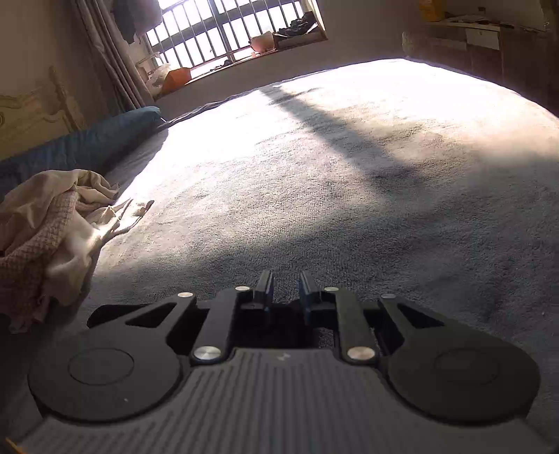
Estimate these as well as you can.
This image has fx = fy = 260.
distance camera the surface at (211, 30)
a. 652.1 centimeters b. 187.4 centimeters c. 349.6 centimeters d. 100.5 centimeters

b. 187.4 centimeters

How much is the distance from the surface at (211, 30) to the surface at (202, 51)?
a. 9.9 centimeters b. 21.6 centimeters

b. 21.6 centimeters

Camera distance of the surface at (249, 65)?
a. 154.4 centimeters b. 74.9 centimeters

a. 154.4 centimeters

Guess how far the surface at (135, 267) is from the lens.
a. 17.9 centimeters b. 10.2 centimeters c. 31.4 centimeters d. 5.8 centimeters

c. 31.4 centimeters

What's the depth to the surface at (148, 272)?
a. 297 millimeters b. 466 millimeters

a. 297 millimeters

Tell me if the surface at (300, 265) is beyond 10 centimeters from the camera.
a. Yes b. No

a. Yes

